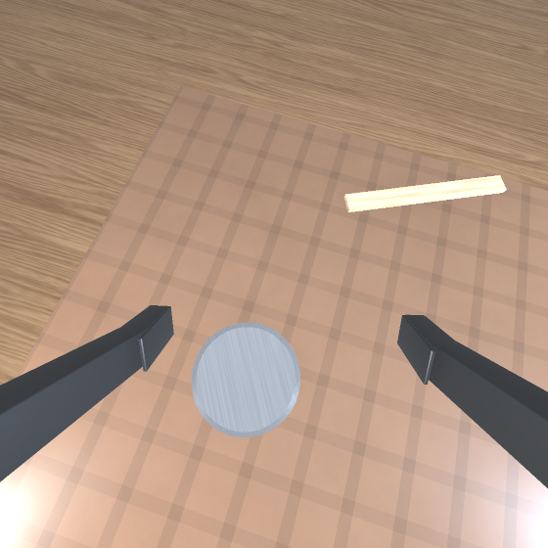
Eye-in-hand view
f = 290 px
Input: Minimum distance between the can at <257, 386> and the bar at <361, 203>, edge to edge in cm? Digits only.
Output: 18.4
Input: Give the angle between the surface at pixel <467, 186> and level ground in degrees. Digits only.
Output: 0
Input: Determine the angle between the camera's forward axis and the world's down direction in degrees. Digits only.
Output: 18
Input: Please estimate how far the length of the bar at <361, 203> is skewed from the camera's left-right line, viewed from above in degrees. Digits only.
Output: 9
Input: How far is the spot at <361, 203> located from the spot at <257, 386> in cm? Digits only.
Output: 26.0
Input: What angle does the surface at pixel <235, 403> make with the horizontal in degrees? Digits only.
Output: 0
